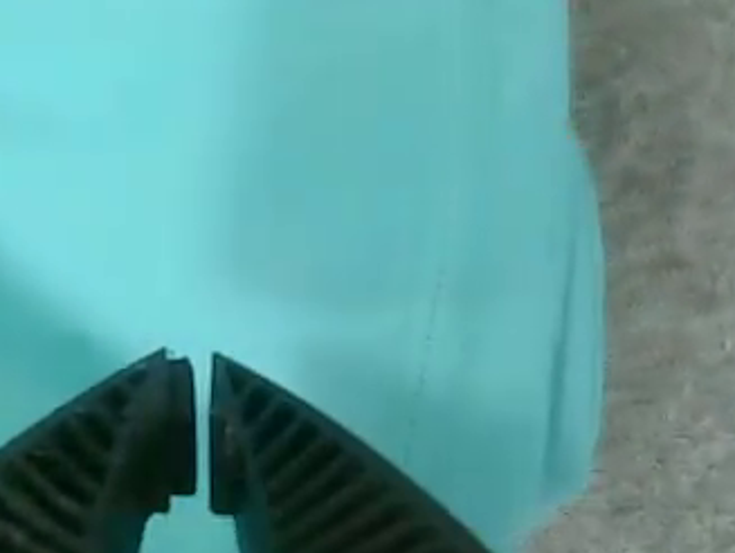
Prompt: what depth is the smooth teal folded cloth shirt located at (3,59) at
Response: 157 mm

Prompt: Does the camera see the spot at pixel (255,439) at a greater distance than the spot at pixel (722,277)? Yes or no?
Response: no

Prompt: What's the depth to the spot at pixel (162,448)?
Response: 122 mm

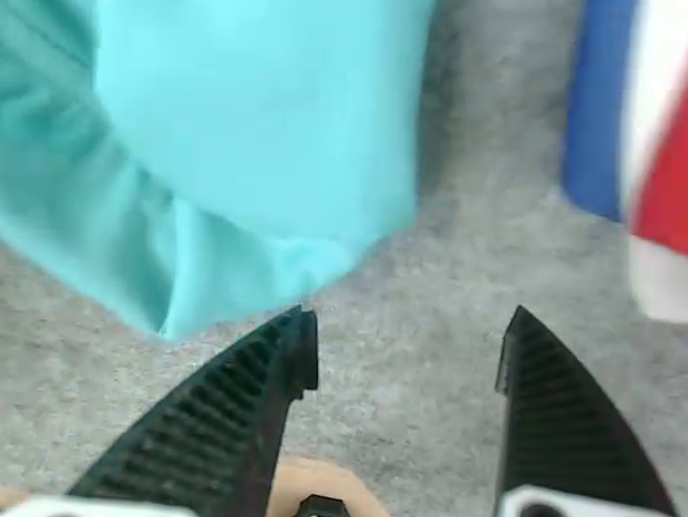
Prompt: what depth is the folded blue shirt located at (601,87) at
Response: 121 mm

Prompt: Does the camera see the spot at pixel (571,495) at a greater distance than the spot at pixel (299,95)? Yes or no?
Response: no

Prompt: What's the depth to the spot at pixel (118,118)?
Response: 153 mm

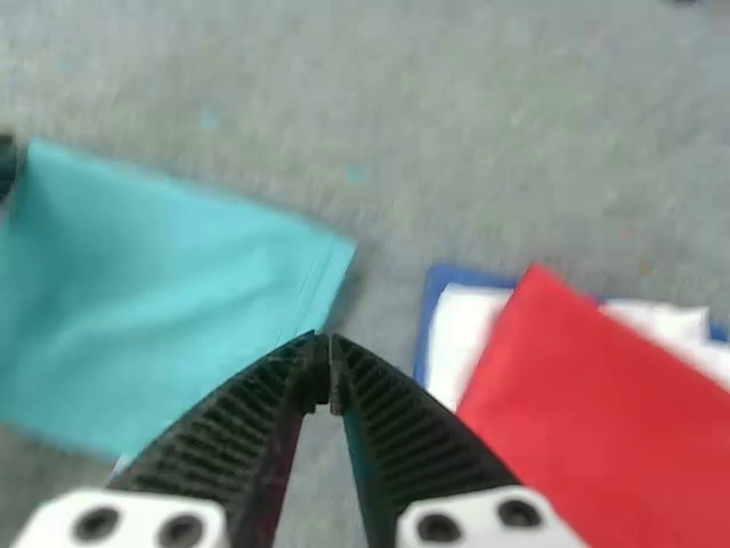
Prompt: what depth is the teal shirt located at (148,331) at
Response: 276 mm

Prompt: What's the depth to the folded red shirt located at (605,399)?
Response: 252 mm

